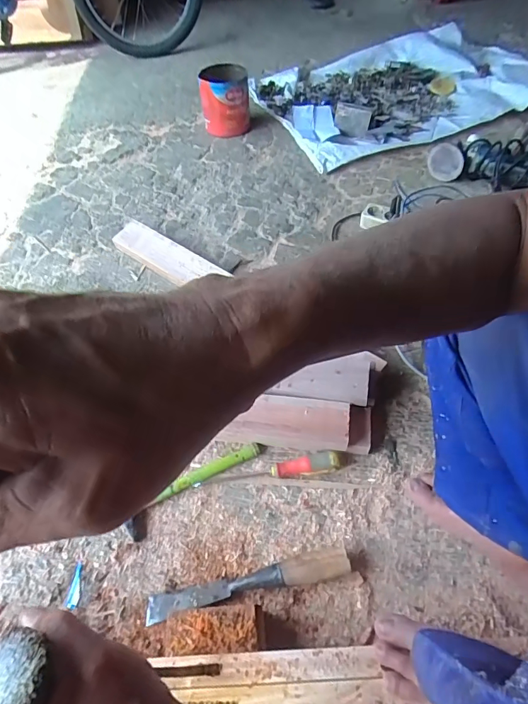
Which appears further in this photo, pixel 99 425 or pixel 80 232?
pixel 80 232

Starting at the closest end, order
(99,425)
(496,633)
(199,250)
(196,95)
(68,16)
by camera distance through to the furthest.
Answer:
(99,425)
(496,633)
(199,250)
(196,95)
(68,16)

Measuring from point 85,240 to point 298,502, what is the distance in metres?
0.820

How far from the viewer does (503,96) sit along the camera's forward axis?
1.353 metres

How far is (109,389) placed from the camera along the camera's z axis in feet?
0.400

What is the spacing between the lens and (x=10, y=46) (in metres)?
1.694

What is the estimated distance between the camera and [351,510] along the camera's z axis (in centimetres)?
66.1

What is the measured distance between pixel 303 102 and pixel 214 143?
37.2cm

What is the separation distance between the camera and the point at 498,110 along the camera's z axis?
1.300m

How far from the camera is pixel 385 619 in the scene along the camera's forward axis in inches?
18.09

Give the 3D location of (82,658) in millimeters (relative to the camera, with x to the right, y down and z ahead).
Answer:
(-106, 179, 250)

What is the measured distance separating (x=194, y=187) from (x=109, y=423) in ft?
3.841

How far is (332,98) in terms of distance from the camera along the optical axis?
1395 millimetres

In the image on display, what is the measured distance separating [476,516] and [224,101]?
1.212 m

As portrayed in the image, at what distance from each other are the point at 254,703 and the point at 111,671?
25.0cm

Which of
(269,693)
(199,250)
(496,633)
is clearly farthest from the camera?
(199,250)

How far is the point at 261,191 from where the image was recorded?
3.807ft

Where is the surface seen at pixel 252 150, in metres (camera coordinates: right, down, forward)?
(-0.035, -0.600, 1.279)

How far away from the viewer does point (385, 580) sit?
0.603m

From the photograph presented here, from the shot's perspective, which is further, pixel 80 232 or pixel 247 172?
pixel 247 172

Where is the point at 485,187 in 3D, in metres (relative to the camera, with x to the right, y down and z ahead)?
(0.574, -0.425, 1.111)

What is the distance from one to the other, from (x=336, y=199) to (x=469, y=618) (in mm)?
971

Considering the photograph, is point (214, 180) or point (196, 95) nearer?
point (214, 180)
